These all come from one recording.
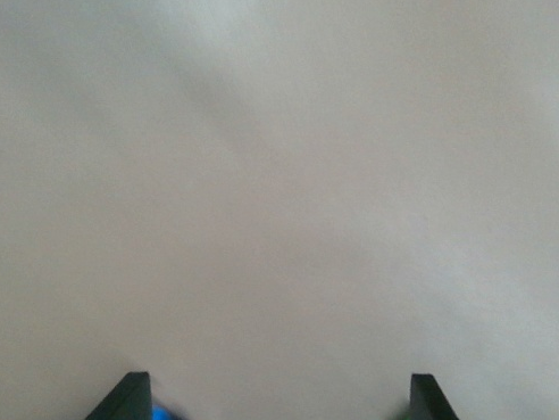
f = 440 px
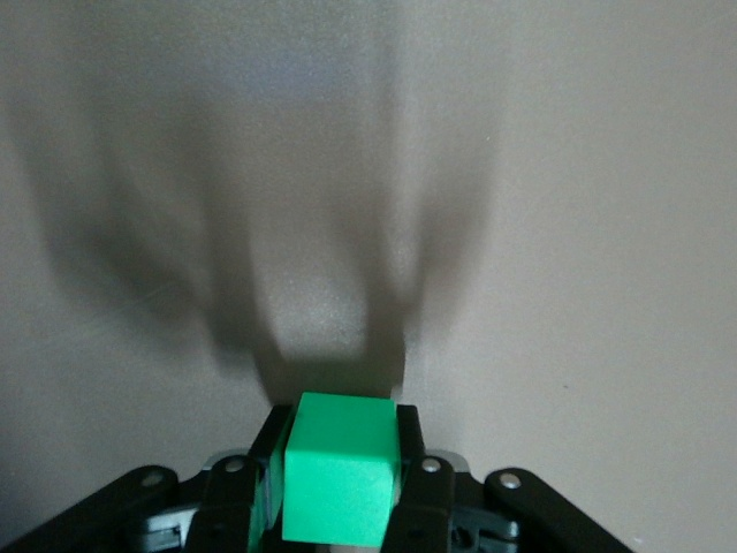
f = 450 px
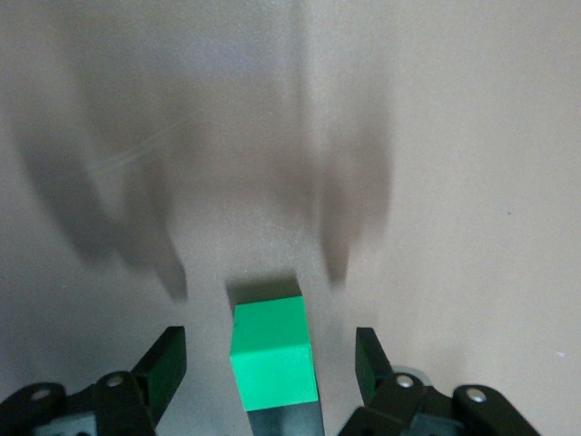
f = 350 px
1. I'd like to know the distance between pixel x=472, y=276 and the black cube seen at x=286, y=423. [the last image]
~116 mm
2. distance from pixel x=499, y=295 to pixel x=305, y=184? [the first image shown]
~203 mm
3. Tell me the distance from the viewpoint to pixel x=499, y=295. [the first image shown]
~383 mm
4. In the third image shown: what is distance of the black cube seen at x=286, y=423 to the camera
~154 mm
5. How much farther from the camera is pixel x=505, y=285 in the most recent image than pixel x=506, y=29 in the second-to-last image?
58 mm
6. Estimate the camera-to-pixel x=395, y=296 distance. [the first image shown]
~386 mm
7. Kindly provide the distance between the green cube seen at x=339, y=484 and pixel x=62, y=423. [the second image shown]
~108 mm
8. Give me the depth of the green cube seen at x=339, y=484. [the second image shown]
~133 mm
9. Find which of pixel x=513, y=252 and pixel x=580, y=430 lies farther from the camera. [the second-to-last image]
pixel x=580, y=430
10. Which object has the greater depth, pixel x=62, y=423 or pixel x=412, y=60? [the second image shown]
pixel x=62, y=423
